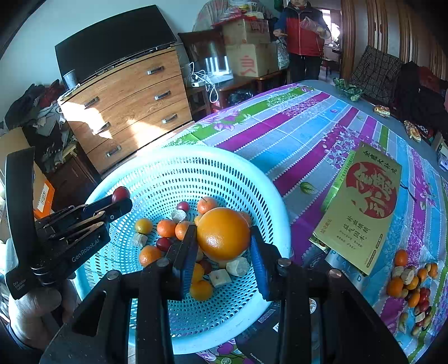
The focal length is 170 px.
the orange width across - 3.5 centimeters
